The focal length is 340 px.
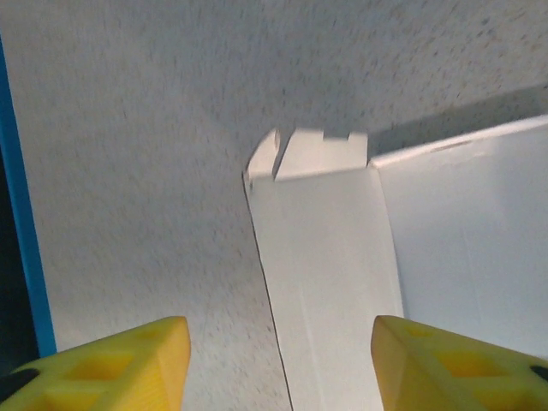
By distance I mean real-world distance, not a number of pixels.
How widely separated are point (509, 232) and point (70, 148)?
1.694 feet

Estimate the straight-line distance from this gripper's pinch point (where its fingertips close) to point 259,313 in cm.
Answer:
28.2

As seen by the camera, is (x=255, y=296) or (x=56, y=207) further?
(x=56, y=207)

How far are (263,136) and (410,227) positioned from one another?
0.164 meters

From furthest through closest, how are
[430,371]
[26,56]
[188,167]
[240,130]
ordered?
1. [26,56]
2. [188,167]
3. [240,130]
4. [430,371]

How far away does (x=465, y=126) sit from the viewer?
266mm

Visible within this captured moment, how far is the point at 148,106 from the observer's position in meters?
0.394

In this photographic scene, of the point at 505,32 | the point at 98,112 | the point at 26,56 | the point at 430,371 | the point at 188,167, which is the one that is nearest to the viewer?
the point at 430,371

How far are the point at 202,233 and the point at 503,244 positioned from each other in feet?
0.951

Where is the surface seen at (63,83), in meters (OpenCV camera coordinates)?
(-0.286, -0.170, 0.449)

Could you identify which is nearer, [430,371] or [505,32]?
[430,371]

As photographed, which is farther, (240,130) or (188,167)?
(188,167)

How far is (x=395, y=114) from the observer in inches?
11.28

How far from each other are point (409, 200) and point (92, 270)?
0.423 meters

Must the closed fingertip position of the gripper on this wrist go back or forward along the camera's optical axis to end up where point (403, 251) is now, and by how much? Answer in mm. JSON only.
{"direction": "forward", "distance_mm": 203}

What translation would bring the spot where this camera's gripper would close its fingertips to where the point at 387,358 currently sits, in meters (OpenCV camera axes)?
(0.026, 0.002, -0.011)

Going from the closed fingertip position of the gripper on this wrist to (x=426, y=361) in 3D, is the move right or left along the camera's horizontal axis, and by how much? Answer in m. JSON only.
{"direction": "right", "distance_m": 0.029}

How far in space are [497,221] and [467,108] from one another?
0.093 metres

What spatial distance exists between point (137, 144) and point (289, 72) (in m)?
0.209

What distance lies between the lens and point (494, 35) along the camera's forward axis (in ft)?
0.826

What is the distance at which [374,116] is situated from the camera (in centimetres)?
29.3

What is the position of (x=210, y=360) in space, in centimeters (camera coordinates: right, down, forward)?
(-7.8, 18.2, 39.9)

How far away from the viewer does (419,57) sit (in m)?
0.274

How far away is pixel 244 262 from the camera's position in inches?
14.33

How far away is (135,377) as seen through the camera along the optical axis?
0.062m

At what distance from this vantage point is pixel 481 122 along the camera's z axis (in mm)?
262

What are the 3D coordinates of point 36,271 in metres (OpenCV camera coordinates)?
(-0.385, 0.101, 0.534)
